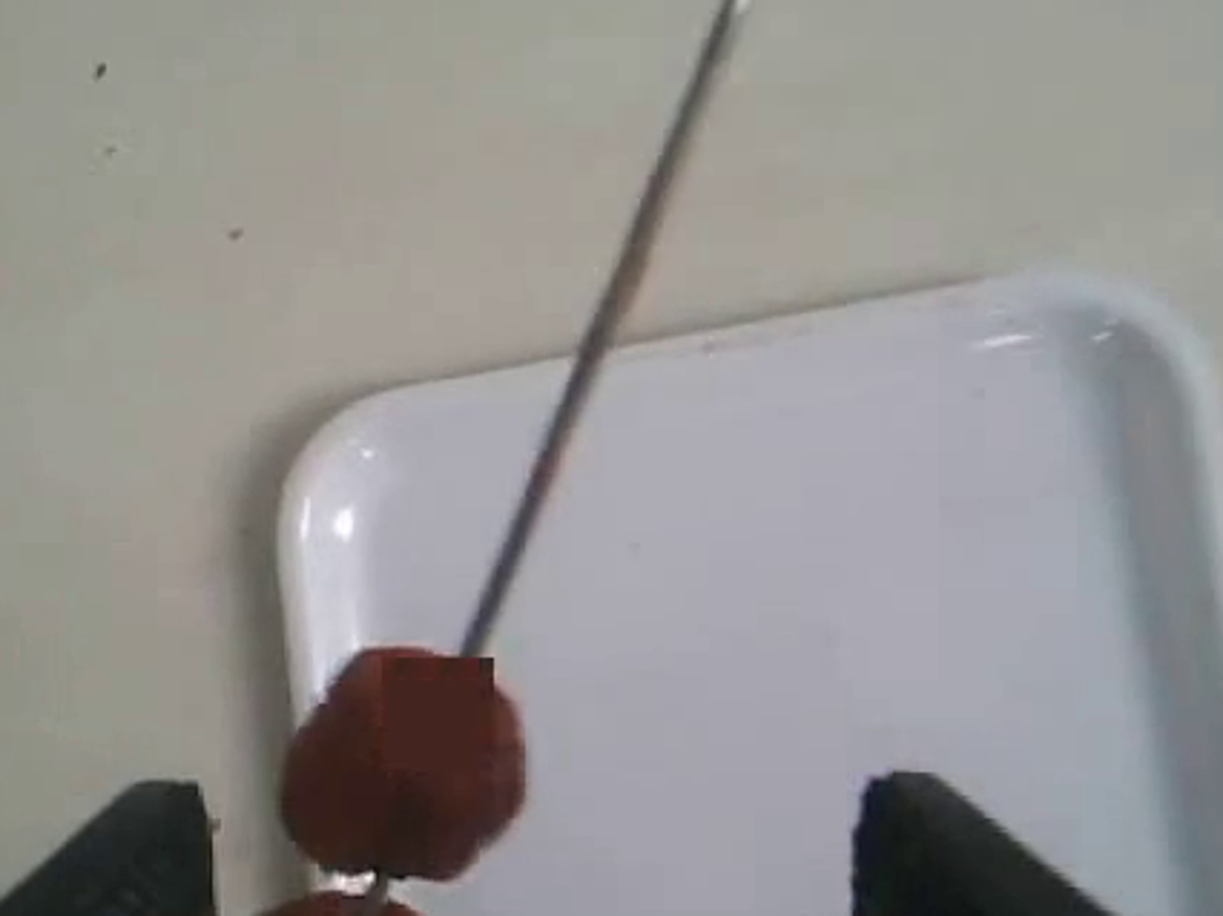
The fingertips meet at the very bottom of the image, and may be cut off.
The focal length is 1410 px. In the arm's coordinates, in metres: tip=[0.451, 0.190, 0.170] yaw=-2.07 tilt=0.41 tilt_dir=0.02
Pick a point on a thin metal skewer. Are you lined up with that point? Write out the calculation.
Thin metal skewer: pixel (635, 248)
Going straight down, the gripper lands at: (696, 648)
Offset right in the picture ≈ -0.015 m
Offset up in the picture ≈ 0.086 m
Picture right, in the arm's axes = (cos(yaw), sin(yaw)) = (cos(-2.07), sin(-2.07)) = (-0.479, -0.878)
Picture up, in the arm's axes = (-sin(yaw), cos(yaw)) = (0.878, -0.479)
Move = offset right × picture right + offset up × picture up = -0.015 × (-0.479, -0.878) + 0.086 × (0.878, -0.479) = (0.083, -0.028) m
New position = tip + move = (0.451, 0.190) + (0.083, -0.028) = (0.534, 0.162) m
Distance to move = √(0.083² + (-0.028)²) = 0.088 m
Lined up (within 0.02 m)? 0.088 ≥ 0.02, so no
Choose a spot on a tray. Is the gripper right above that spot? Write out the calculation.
Tray: pixel (917, 529)
Going straight down, the gripper lands at: (696, 648)
Offset right in the picture ≈ 0.045 m
Offset up in the picture ≈ 0.026 m
Picture right, in the arm's axes = (cos(yaw), sin(yaw)) = (cos(-2.07), sin(-2.07)) = (-0.479, -0.878)
Picture up, in the arm's axes = (-sin(yaw), cos(yaw)) = (0.878, -0.479)
Move = offset right × picture right + offset up × picture up = 0.045 × (-0.479, -0.878) + 0.026 × (0.878, -0.479) = (0.001, -0.052) m
New position = tip + move = (0.451, 0.190) + (0.001, -0.052) = (0.452, 0.138) m
Distance to move = √(0.001² + (-0.052)²) = 0.052 m
Lined up (within 0.02 m)? 0.052 ≥ 0.02, so no
